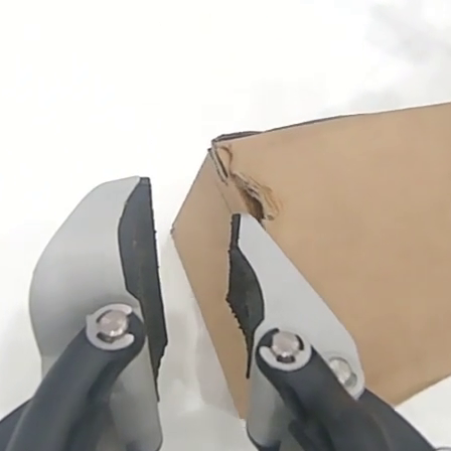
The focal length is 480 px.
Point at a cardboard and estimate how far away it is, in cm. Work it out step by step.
Location: (379, 207)
Opposite edges: (317, 121), (418, 390)
Apparent size = sqrt((418 - 317)**2 + (390 - 121)**2) = 287 px
Actual size ~ 7.7 cm
Depth = focal length * actual size / apparent size = 480 * 7.7 / 287 = 12.9 cm
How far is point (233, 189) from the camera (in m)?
0.13
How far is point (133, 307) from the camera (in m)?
0.10
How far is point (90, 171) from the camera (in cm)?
20.6
